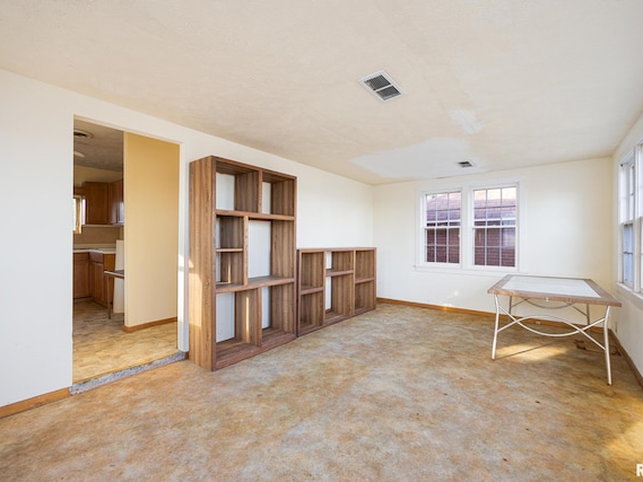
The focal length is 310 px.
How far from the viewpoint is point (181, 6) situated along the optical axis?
1.60 metres

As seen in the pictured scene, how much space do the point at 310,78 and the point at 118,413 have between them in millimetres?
2859

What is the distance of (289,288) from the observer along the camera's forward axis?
157 inches

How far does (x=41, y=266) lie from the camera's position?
2435 mm

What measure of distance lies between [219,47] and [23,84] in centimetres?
163

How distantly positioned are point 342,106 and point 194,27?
4.40ft

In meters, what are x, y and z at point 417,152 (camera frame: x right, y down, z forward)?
(1.31, -1.19, 4.12)

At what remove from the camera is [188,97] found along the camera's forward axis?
8.57 feet

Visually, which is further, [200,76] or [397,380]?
[397,380]

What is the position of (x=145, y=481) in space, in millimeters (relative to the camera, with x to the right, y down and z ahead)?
(-936, 1282, 1655)

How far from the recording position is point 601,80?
87.8 inches

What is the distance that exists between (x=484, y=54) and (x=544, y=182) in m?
3.69

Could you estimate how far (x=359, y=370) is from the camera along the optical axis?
10.00 ft

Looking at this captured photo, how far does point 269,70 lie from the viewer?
7.14 ft

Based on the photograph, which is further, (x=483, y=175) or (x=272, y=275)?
(x=483, y=175)

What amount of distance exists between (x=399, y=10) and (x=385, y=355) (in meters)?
3.14

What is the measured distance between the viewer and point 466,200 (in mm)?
5417

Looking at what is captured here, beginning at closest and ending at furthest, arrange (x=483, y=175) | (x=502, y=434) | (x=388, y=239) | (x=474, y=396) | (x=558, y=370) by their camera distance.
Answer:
(x=502, y=434), (x=474, y=396), (x=558, y=370), (x=483, y=175), (x=388, y=239)

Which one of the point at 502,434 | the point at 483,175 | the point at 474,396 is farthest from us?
the point at 483,175

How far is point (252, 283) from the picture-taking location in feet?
11.4

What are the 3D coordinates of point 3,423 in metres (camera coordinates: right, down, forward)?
(-2.21, 1.27, 2.19)

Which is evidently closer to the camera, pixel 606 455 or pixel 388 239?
pixel 606 455

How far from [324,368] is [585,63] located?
322 centimetres
